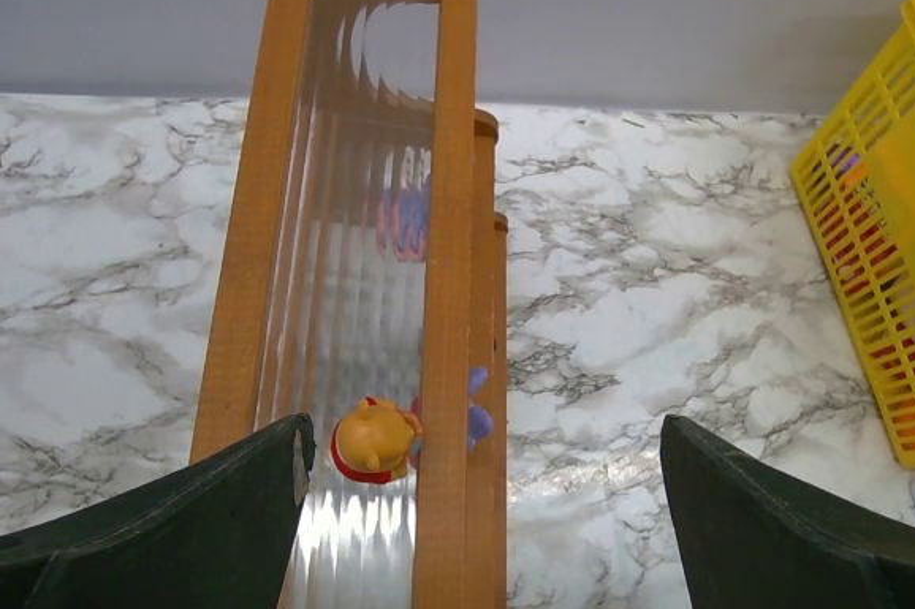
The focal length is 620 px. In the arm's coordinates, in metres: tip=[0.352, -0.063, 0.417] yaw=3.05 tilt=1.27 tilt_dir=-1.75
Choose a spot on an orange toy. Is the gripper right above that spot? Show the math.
Orange toy: pixel (374, 438)
Going straight down, the gripper lands at: (427, 497)
Error right in the image: about -0.024 m
Error up in the image: about 0.012 m
Image right, in the arm's axes = (cos(yaw), sin(yaw)) = (cos(3.05), sin(3.05)) = (-0.996, 0.091)
Image up, in the arm's axes = (-sin(yaw), cos(yaw)) = (-0.091, -0.996)
Move = error right * image right + error up * image up = -0.024 * (-0.996, 0.091) + 0.012 * (-0.091, -0.996) = (0.023, -0.014) m
New position = tip + move = (0.352, -0.063) + (0.023, -0.014) = (0.375, -0.077) m
Distance to move = sqrt(0.023^2 + (-0.014)^2) = 0.027 m
Lined up (within 0.02 m)? 0.027 >= 0.02, so no
